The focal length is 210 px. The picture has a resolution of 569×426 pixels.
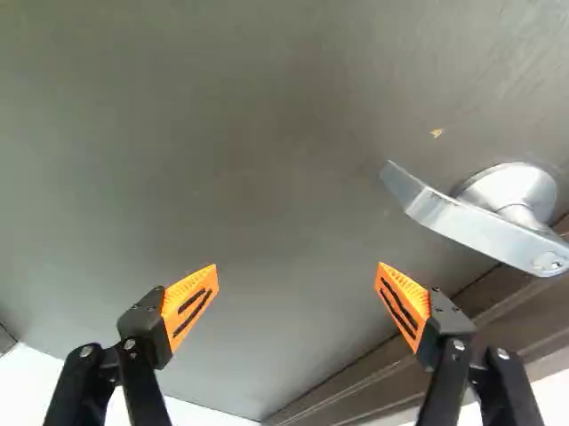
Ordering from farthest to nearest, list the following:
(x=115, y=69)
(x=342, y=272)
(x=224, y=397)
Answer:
(x=224, y=397)
(x=342, y=272)
(x=115, y=69)

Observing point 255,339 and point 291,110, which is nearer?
point 291,110

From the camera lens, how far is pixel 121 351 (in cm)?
9.9

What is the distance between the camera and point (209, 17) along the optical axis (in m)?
0.141

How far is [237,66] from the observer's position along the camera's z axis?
0.155 m

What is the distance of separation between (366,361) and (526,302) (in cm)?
24.8

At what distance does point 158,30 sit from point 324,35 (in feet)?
0.387

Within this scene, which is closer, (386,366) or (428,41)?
(428,41)

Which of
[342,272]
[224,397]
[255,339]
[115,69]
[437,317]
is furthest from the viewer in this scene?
[224,397]

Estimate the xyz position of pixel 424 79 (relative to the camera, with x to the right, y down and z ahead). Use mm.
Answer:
(92, -99, 147)

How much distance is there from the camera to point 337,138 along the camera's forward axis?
0.573 ft

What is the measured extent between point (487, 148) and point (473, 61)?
0.215ft

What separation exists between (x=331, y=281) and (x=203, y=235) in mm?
169

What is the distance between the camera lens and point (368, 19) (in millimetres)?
133

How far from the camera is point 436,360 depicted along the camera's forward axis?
10.8 centimetres

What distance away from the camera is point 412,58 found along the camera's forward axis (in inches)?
5.55

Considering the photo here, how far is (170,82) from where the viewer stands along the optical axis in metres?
0.166

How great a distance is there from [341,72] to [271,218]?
0.142 m

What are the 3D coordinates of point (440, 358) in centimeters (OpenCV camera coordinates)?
(7.0, 6.5, 9.9)

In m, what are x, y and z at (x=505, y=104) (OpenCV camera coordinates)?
(0.153, -0.084, 0.148)

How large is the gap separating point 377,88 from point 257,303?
0.299m

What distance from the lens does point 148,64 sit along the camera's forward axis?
16.1 cm
